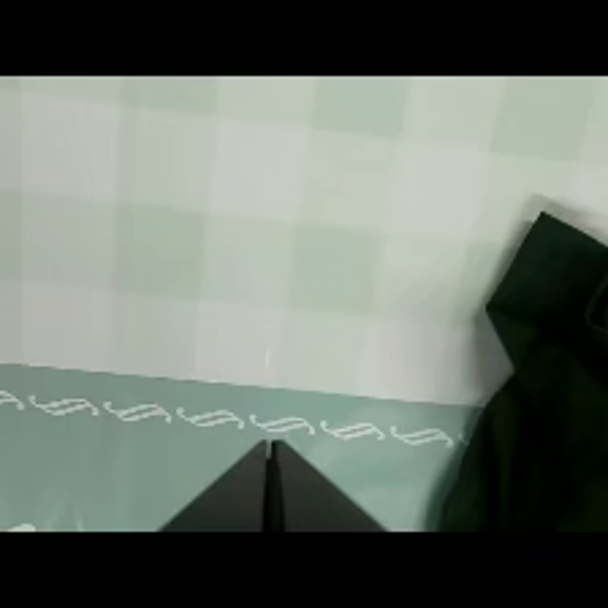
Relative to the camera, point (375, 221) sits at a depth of 29.4 cm.
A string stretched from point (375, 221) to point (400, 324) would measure 5.4 cm.
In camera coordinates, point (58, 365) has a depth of 30.6 cm.
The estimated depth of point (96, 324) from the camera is 30.1 cm.
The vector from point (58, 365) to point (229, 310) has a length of 8.9 cm.
